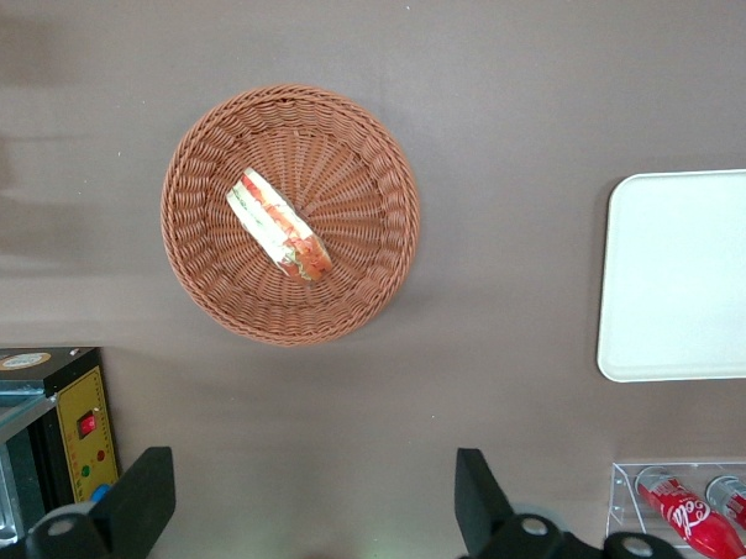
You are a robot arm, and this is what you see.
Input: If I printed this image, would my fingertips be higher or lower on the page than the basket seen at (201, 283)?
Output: In the image, the fingertips appear lower than the basket seen at (201, 283).
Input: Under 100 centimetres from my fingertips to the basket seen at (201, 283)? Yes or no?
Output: yes
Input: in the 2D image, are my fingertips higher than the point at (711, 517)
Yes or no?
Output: Yes.
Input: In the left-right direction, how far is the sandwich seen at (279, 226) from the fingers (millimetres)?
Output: For the sandwich seen at (279, 226): 62 millimetres left.
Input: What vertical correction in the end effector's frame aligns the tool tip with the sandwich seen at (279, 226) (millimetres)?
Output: Move 74 millimetres up.
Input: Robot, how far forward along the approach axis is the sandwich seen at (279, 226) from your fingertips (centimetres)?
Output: 34.4 centimetres more.
